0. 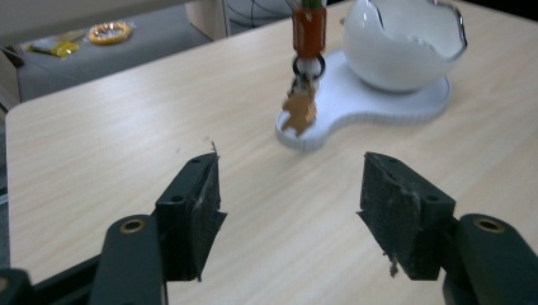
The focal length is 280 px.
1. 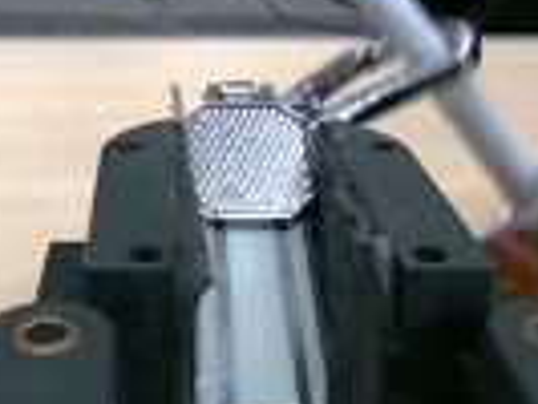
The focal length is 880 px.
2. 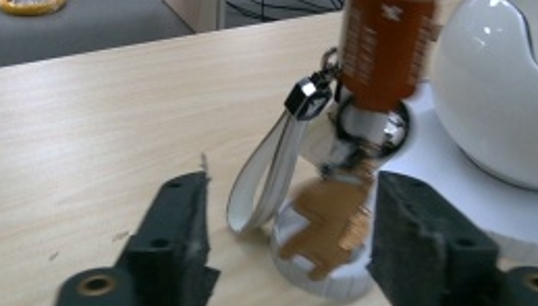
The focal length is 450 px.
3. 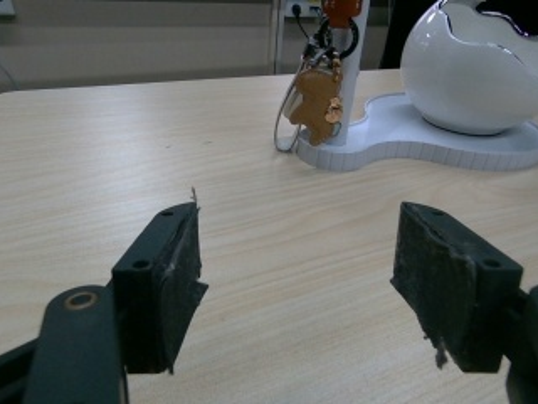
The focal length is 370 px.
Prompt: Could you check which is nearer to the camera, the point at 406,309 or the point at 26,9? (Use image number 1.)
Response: the point at 406,309

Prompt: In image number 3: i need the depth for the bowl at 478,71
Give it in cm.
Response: around 27.6 cm

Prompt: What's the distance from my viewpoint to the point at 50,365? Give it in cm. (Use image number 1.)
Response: around 6.6 cm

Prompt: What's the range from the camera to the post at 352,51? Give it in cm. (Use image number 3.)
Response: around 24.3 cm

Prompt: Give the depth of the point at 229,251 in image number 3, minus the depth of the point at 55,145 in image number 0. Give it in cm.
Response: -10.6 cm

